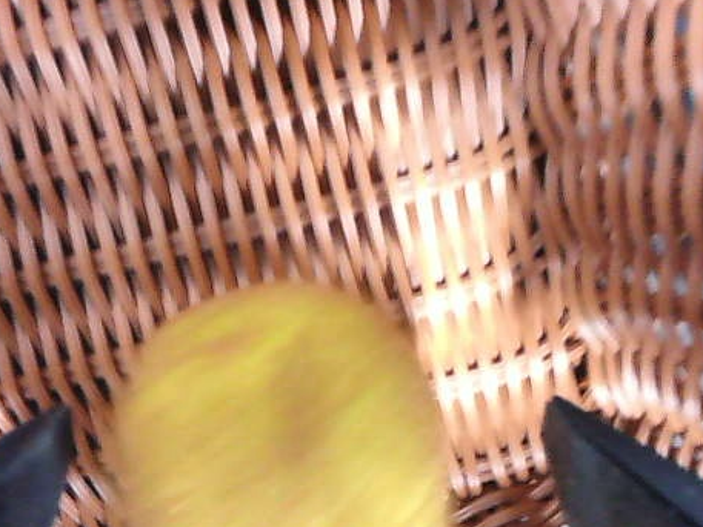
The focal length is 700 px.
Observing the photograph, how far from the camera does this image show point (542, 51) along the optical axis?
12.9 cm

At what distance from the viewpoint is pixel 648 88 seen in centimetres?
11.1

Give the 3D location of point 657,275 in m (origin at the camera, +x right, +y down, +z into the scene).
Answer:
(0.052, 0.002, 0.123)

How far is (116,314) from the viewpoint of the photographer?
145 millimetres

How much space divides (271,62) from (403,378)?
0.218 ft

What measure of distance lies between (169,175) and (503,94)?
6.8cm

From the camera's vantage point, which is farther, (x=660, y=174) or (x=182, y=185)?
(x=182, y=185)

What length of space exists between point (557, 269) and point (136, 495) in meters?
0.092

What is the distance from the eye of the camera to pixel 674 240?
0.382 feet

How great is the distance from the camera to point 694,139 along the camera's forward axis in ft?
0.349

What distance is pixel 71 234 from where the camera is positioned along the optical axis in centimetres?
14.0

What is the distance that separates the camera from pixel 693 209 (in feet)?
0.364

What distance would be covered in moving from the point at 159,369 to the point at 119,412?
0.046 ft

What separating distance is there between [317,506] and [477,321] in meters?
0.061

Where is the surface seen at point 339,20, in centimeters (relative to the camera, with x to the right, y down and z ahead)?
(-0.2, -4.6, 13.1)

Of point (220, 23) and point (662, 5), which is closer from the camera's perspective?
point (662, 5)

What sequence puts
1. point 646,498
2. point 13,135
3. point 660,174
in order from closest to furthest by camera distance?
point 646,498 → point 660,174 → point 13,135

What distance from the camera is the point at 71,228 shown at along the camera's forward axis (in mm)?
140

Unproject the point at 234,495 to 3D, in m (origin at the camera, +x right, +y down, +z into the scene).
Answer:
(-0.017, 0.034, 0.102)

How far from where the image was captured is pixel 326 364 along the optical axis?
0.329 feet

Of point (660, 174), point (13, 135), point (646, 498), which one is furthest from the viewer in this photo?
point (13, 135)
